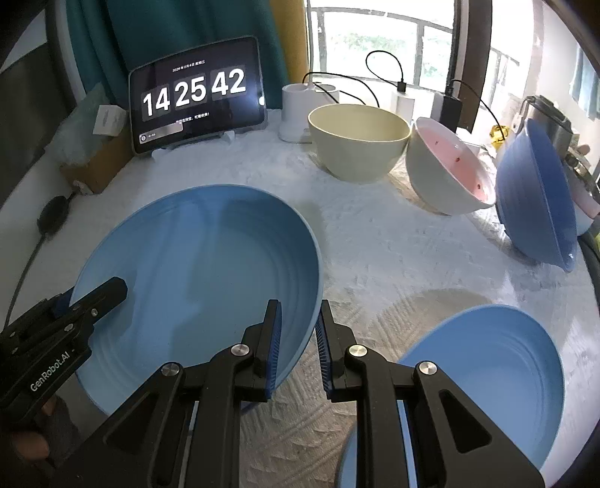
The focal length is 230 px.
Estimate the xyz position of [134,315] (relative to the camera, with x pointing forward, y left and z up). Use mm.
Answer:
(150, 134, -58)

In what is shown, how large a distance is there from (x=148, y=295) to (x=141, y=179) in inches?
8.91

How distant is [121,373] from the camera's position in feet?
0.37

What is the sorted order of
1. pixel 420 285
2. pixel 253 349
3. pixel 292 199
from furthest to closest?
pixel 292 199, pixel 420 285, pixel 253 349

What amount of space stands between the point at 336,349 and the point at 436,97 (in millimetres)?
392

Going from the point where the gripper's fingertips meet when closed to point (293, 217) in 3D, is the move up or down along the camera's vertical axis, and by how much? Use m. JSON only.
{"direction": "up", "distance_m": 0.056}

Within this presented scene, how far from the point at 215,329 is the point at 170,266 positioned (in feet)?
0.24

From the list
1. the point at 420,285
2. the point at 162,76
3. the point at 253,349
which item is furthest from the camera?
the point at 162,76

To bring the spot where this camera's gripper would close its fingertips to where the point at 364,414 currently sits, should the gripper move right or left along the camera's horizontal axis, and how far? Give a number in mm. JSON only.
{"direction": "right", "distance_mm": 18}

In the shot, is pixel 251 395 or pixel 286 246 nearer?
pixel 251 395

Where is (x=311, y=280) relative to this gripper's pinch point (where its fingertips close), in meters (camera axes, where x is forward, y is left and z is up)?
(0.005, -0.007, 0.016)

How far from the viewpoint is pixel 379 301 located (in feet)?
0.55

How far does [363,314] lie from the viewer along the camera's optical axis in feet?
0.53

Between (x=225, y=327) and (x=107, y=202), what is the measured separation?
0.997 ft

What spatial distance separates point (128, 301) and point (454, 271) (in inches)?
11.42

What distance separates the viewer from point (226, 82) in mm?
295

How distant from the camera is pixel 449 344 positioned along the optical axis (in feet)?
0.38

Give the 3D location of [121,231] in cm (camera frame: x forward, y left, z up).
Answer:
(16.9, 16.4, 1.3)

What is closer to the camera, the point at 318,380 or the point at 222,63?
the point at 318,380

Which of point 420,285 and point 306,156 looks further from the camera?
point 306,156

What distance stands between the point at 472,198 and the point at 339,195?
0.14 metres

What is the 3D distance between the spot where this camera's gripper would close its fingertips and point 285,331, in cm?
1.6

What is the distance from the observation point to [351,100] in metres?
0.34

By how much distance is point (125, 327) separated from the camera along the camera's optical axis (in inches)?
5.50

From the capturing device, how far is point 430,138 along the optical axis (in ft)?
0.72

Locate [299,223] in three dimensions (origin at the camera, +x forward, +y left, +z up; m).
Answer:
(0.155, -0.002, 0.015)

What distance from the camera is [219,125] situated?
1.064ft
